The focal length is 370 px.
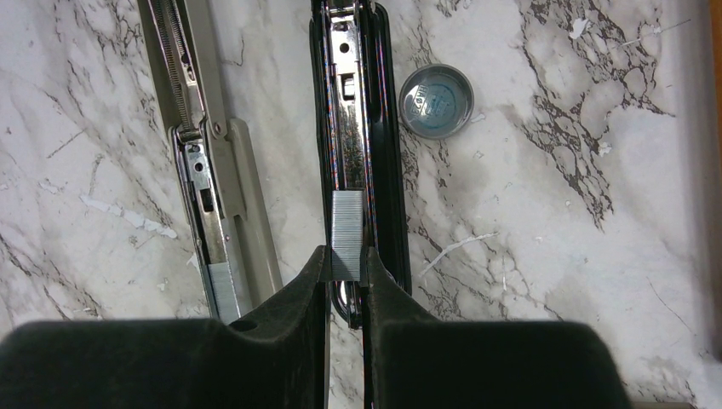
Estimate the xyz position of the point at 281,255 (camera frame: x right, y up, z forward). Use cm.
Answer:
(-4.4, -2.6, 19.9)

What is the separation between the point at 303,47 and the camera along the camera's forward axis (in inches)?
7.08

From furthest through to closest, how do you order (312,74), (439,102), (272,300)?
(312,74) > (439,102) > (272,300)

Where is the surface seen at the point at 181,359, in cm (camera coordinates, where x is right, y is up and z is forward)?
(-1.6, -1.3, 3.2)

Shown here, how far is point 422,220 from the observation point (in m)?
0.186

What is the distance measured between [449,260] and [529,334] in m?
0.158

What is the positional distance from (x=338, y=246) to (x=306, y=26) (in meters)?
0.111

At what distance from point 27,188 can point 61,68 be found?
0.073 meters

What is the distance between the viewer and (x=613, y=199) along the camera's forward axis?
0.567ft

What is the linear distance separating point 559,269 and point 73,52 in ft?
0.908

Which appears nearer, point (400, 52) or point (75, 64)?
point (400, 52)

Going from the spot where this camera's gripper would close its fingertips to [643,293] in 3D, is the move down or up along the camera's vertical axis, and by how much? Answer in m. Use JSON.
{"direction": "down", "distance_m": 0.023}

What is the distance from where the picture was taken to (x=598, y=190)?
0.173 meters

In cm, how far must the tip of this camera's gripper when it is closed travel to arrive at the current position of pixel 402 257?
3.0

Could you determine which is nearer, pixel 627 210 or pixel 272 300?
pixel 272 300

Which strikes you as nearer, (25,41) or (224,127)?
(224,127)

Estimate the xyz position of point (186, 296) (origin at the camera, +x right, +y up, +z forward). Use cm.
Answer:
(-10.1, -5.2, 21.1)

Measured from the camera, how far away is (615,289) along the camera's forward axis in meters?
0.179

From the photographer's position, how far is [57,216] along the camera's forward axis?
21.3 cm

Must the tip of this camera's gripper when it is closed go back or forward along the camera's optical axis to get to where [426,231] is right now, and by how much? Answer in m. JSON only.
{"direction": "forward", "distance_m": 0.037}

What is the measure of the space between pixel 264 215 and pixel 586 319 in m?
0.172

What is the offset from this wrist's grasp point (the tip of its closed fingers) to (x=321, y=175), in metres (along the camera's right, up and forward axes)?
(-0.015, 0.034, 0.030)

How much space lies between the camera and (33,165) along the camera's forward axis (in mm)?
210

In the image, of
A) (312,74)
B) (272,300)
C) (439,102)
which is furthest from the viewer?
(312,74)

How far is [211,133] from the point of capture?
166 mm

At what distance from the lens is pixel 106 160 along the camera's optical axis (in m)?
0.203

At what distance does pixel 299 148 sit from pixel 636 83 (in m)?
0.159
